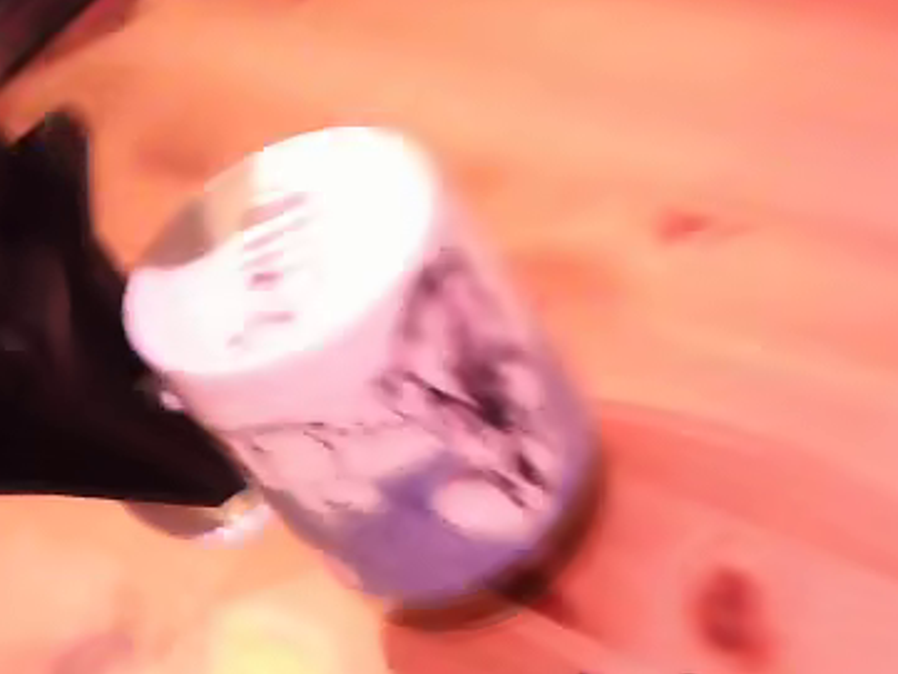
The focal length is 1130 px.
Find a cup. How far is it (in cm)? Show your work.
Location: (322, 309)
Edges: (240, 460), (509, 285)
Size in pixels = √((509 − 240)² + (460 − 285)²) = 321 px
True size ≈ 7.0 cm
Distance from the camera = focal length × true size / size in pixels = 1130 × 7.0 / 321 = 24.6 cm
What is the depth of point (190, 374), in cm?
22.5
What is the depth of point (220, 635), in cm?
33.0
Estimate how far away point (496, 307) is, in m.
0.253
